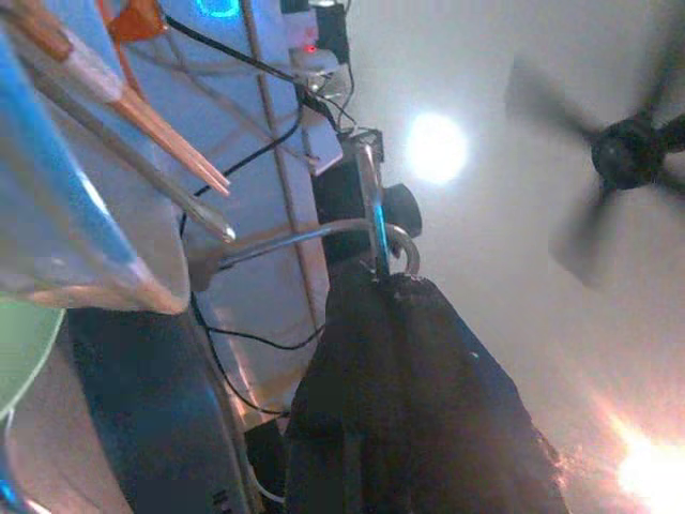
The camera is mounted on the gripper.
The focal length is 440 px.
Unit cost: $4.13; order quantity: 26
For point (297, 152) and point (386, 326), whose distance to the camera is larger? Tell me briefly. -> My answer is point (297, 152).
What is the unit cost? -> It is $4.13
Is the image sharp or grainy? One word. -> Grainy
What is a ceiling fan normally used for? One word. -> Cooling
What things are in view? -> A ceiling fan, bright lights, black cables, a dark hanging cloth, a metal hook and a container with sticks in it.
I want to know how far the point located at (322, 229) is from the camera. (in millimetres) Tell me briefly. -> Looks like 588 mm.
